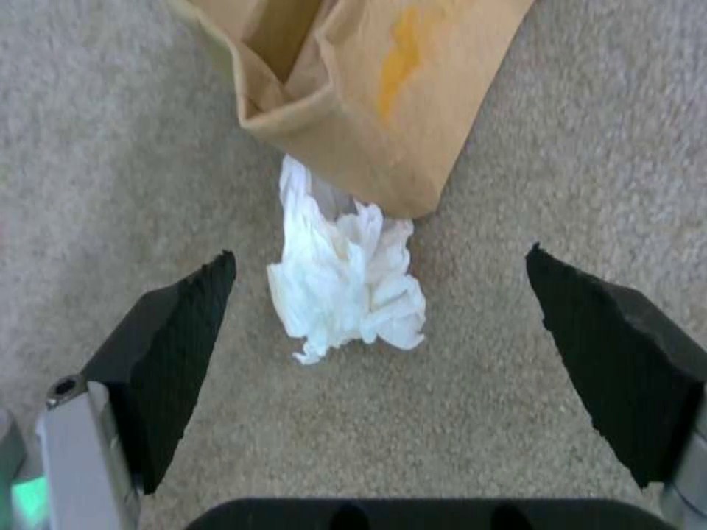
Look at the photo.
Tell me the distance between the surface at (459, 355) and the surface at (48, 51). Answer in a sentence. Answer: The Euclidean distance from the surface at (459, 355) to the surface at (48, 51) measures 28.5 cm.
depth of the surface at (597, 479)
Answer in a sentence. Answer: The camera sees the surface at (597, 479) at a depth of 14.7 cm.
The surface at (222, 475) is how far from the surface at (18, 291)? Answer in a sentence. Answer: The surface at (18, 291) and the surface at (222, 475) sit about 15.7 cm from each other.
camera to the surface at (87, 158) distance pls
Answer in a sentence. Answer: Measured from the camera, the surface at (87, 158) is 21.4 cm away.
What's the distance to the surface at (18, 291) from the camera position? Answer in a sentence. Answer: From where the picture was taken, the surface at (18, 291) is about 21.6 cm away.
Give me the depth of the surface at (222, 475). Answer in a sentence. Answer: The range from the camera to the surface at (222, 475) is 17.9 cm.
